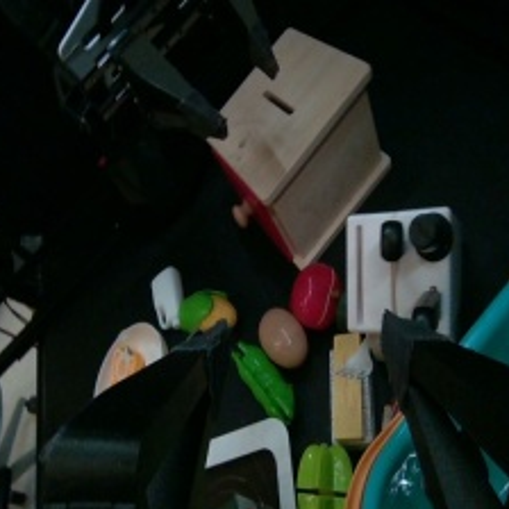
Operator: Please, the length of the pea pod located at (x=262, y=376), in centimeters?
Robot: 8.6 centimeters
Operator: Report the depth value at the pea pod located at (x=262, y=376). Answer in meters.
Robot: 0.366 meters
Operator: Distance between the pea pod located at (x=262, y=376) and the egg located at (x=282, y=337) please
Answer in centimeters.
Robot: 3.6 centimeters
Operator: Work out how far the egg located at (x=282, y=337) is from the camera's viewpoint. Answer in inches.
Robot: 14.4 inches
